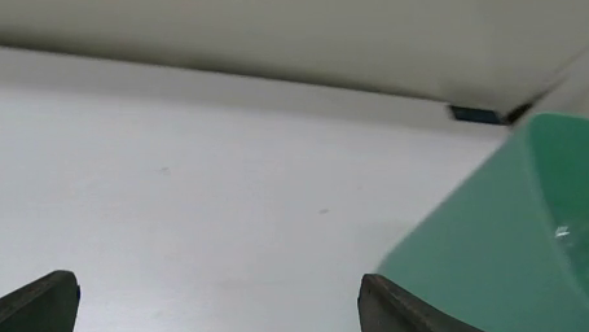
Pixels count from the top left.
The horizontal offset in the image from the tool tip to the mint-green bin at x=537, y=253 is 22 centimeters right.
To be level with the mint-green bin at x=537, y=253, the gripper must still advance 13 centimeters.
